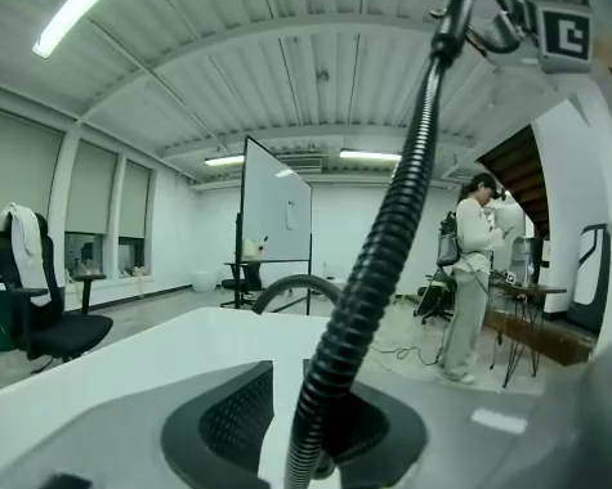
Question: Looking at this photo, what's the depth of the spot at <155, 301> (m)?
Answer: 2.808 m.

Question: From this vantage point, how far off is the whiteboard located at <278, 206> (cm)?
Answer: 164.6 cm.

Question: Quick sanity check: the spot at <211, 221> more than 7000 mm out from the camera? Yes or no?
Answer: No.

